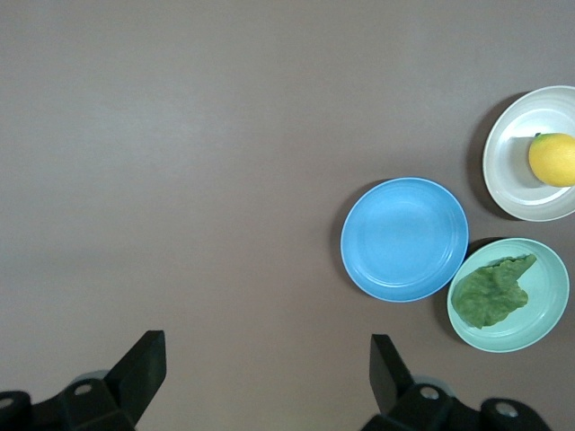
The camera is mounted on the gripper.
d(the surface at column 267, row 193, the surface at column 473, row 178) ... 320 mm
the surface at column 267, row 193 camera depth ... 535 mm
camera-to-surface at column 179, row 227 distance ... 542 mm
camera depth of the surface at column 209, row 106 ... 506 mm
range to the surface at column 404, row 153 ... 528 mm
estimated depth of the surface at column 473, row 178 ... 538 mm
the surface at column 404, row 153 to the surface at column 301, row 48 dist ... 215 mm
camera-to-surface at column 289, row 247 distance ... 554 mm
